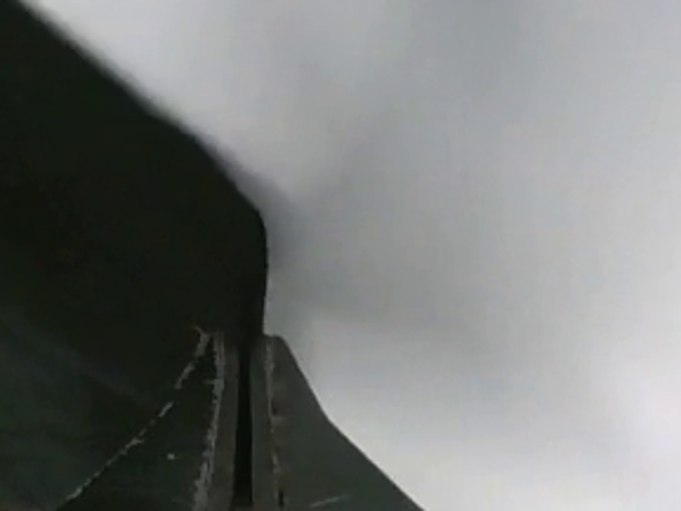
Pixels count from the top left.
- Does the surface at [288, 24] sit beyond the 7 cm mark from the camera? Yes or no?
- yes
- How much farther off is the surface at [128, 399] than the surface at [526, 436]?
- 2.7 cm
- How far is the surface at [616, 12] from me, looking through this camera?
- 13.9 cm
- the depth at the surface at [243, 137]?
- 15.9 cm
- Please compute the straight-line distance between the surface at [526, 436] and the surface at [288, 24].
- 8.3 cm
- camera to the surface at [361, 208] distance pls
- 15.8 cm
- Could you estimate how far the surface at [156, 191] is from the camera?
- 16.9 cm
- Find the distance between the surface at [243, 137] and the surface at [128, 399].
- 6.8 cm
